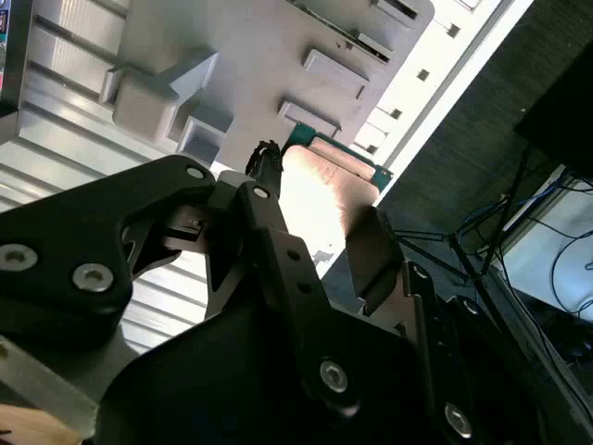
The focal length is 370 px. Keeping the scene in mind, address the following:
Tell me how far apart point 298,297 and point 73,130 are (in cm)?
24.0

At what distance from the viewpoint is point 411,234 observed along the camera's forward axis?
4.248 feet

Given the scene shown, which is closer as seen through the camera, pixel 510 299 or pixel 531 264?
pixel 510 299

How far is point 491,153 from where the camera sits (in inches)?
44.49

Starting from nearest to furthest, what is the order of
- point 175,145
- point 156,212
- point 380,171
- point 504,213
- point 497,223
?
point 156,212
point 380,171
point 175,145
point 504,213
point 497,223

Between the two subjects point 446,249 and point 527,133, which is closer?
point 527,133

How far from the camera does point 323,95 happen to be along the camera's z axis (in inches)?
8.98

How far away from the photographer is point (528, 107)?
1.052 meters

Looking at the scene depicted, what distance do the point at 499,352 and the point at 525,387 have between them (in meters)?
0.011

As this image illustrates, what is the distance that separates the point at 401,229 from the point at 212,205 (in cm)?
123.9

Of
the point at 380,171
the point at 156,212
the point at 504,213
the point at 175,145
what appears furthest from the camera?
the point at 504,213

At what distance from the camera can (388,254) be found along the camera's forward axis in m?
0.133

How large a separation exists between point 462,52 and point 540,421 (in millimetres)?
209

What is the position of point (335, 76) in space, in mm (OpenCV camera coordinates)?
(25, -87, 222)

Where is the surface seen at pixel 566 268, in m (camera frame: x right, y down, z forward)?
(0.883, 0.159, 1.182)

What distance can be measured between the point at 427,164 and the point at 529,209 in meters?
0.329

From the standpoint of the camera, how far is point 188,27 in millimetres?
211

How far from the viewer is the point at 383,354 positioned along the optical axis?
0.084 meters

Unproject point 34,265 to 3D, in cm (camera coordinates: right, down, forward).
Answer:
(-4.5, 0.8, 6.2)

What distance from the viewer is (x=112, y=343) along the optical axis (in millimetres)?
67

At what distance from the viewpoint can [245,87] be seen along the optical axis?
22.9 centimetres

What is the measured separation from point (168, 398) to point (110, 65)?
22.8cm

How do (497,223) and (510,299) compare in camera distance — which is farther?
(497,223)
